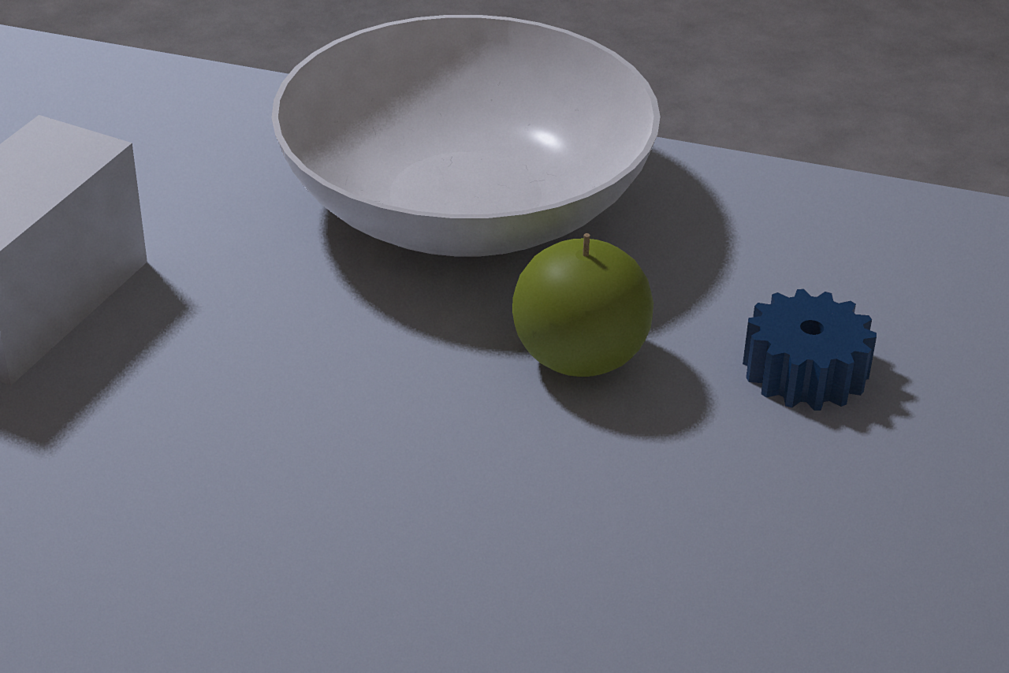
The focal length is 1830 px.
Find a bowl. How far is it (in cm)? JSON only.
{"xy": [465, 131], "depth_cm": 93.3}
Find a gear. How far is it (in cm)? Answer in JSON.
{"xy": [809, 349], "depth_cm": 77.2}
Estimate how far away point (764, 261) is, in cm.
86.1
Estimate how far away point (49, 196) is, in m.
0.777
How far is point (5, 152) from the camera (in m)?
0.803
